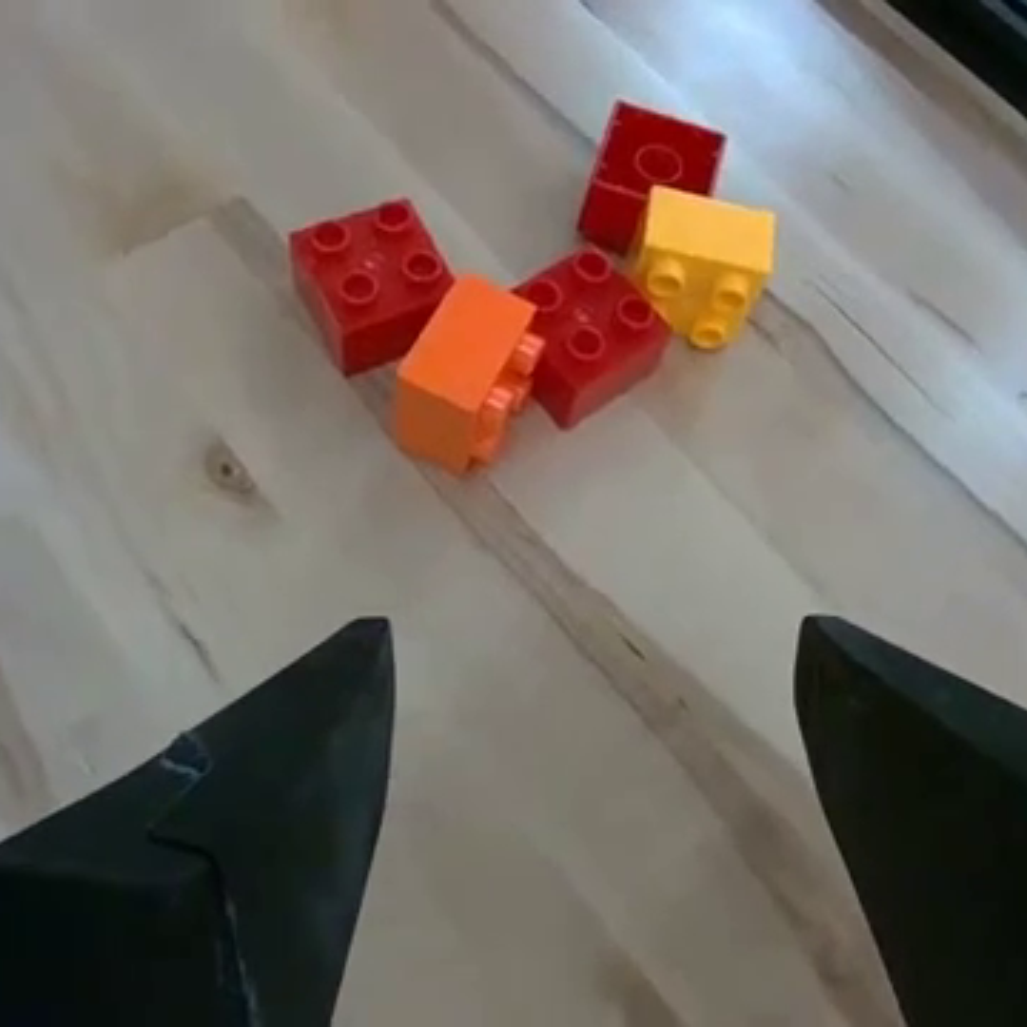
At full length, the small orange block seen at 466,369 measures close to 4 cm.
The width of the yellow cube seen at 708,238 is 3 cm.
The yellow cube seen at 708,238 lies at roughly 22 cm from the camera.
The small orange block seen at 466,369 is roughly 3 cm across.
The camera sees the small orange block seen at 466,369 at a depth of 20 cm.
